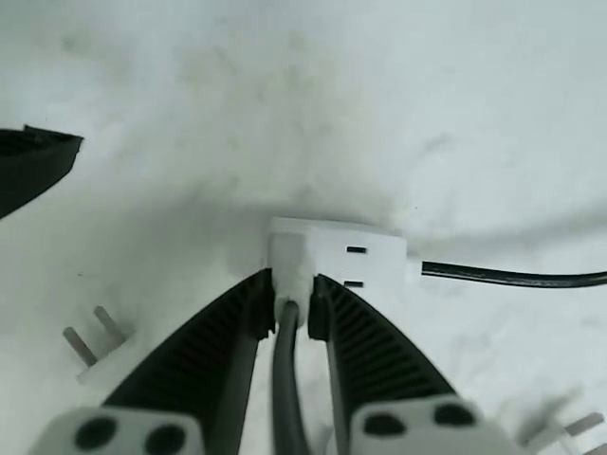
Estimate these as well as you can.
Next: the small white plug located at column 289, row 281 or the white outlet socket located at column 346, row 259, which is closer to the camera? The small white plug.
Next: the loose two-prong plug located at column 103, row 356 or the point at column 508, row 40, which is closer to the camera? The loose two-prong plug located at column 103, row 356.
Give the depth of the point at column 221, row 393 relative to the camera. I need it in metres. 0.085 m.
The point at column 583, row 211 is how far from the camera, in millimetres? 195 mm.
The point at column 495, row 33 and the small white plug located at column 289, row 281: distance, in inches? 5.8 in.
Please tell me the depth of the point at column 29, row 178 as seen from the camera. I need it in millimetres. 98 mm.
